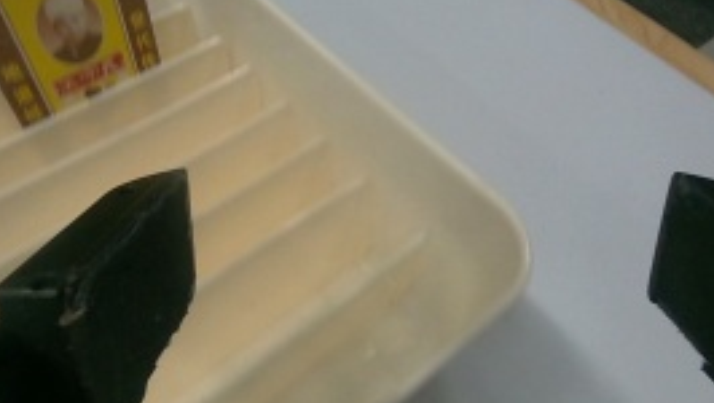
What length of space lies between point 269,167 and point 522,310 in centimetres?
13.2

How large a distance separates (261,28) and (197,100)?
39 millimetres

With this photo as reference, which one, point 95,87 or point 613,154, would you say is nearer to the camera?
point 95,87

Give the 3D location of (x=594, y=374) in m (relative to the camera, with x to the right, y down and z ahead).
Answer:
(0.104, 0.075, 0.256)

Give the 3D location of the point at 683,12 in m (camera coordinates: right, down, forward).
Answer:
(0.822, -0.477, 1.433)

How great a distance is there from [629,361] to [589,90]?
0.169 meters

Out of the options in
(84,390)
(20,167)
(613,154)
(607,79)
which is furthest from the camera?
(607,79)

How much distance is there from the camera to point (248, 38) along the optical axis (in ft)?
0.803

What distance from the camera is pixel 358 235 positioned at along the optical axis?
24.7 centimetres

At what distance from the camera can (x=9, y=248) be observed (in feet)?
0.686

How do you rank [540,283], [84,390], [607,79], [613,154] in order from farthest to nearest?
[607,79], [613,154], [540,283], [84,390]

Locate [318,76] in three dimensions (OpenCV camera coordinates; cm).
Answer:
(-1.5, -4.8, 22.3)

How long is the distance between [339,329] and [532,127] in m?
0.174

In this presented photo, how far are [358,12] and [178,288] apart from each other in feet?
1.050

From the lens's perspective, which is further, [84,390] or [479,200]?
[479,200]

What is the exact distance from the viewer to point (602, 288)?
0.279 m

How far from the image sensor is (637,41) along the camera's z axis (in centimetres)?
40.8

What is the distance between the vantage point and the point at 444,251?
0.212 m

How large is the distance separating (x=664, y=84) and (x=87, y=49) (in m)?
0.330

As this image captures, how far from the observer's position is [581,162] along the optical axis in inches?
12.66

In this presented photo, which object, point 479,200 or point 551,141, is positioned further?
point 551,141

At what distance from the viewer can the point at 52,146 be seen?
22.4 cm

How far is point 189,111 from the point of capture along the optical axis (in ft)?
0.767
